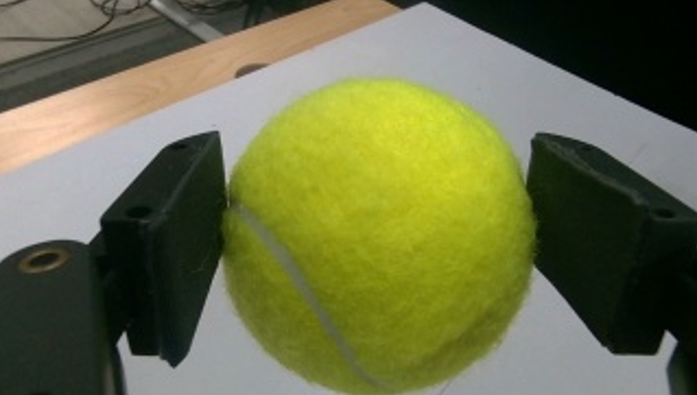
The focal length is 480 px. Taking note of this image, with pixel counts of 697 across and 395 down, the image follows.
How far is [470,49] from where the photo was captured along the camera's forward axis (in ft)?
1.723

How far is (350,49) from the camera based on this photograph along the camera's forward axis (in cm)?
49.5

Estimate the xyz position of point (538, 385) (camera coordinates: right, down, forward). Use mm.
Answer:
(104, 103, 257)

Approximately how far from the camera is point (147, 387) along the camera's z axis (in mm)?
230

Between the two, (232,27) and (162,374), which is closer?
(162,374)

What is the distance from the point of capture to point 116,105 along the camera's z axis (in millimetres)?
420

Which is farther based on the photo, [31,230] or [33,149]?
[33,149]

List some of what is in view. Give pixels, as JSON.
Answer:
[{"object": "ball", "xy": [379, 234]}]

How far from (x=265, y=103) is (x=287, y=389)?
0.251m

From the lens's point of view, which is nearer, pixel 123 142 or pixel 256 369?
pixel 256 369

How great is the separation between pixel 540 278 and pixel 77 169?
326mm

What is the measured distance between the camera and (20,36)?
1.690 m

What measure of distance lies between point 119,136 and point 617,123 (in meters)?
0.444

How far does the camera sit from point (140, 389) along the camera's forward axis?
229mm

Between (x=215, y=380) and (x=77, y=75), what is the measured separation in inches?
64.63

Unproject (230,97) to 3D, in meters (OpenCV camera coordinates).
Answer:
(-0.102, -0.087, 0.411)

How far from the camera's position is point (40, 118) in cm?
39.5

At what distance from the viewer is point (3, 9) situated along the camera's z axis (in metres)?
1.804
